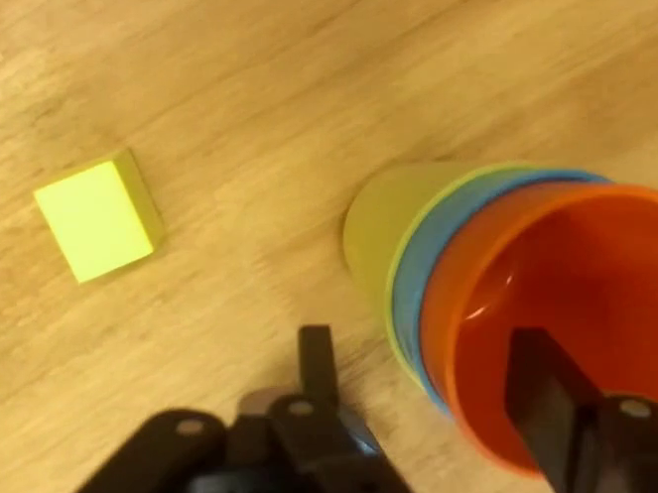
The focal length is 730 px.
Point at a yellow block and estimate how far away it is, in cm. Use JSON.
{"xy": [97, 207], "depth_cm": 24.0}
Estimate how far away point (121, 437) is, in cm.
29.8
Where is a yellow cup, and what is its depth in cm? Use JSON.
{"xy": [397, 197], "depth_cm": 23.2}
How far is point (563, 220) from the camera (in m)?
0.22
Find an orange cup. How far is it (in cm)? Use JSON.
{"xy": [583, 260], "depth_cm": 22.4}
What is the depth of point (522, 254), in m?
0.25
